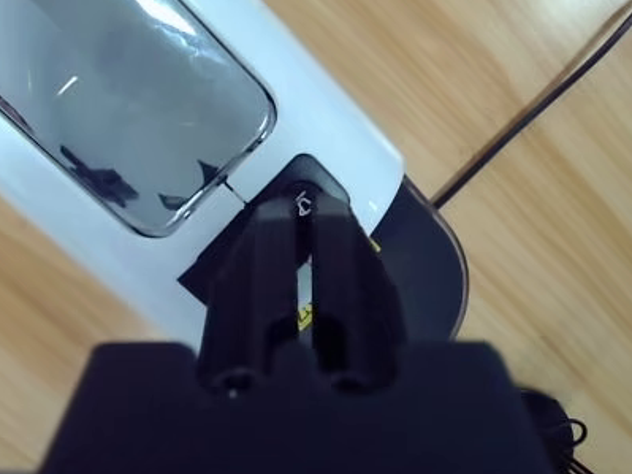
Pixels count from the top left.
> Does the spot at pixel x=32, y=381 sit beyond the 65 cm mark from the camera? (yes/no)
No.
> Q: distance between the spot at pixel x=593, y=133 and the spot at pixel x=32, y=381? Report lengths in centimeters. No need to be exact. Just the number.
46
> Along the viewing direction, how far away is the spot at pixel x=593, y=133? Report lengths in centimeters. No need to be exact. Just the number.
38
